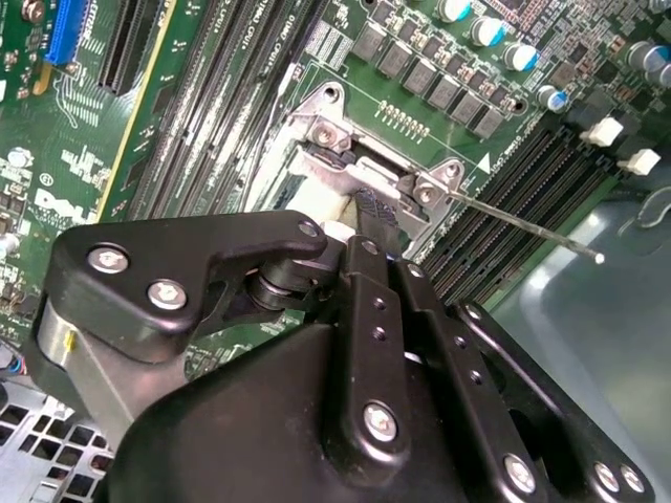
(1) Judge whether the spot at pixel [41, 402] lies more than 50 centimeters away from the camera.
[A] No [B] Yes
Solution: [A] No
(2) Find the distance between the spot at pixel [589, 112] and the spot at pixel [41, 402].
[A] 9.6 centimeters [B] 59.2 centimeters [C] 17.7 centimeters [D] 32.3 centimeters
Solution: [D] 32.3 centimeters
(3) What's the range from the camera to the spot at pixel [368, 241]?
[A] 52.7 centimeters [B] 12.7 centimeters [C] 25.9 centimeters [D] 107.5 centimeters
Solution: [B] 12.7 centimeters
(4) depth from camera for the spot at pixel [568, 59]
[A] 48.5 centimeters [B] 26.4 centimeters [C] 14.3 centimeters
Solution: [C] 14.3 centimeters
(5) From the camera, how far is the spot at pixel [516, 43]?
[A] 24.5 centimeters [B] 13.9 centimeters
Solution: [B] 13.9 centimeters
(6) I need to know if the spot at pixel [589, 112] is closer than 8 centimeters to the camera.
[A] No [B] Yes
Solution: [A] No
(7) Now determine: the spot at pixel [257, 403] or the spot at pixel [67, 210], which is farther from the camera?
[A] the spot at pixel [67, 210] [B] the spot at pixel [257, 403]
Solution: [A] the spot at pixel [67, 210]
